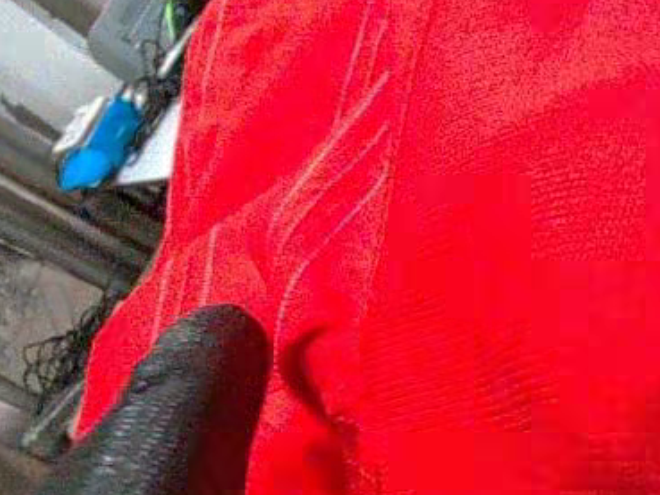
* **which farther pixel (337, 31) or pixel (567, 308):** Pixel (337, 31)
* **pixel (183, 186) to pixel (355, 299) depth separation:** 12 cm
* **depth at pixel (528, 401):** 9 cm
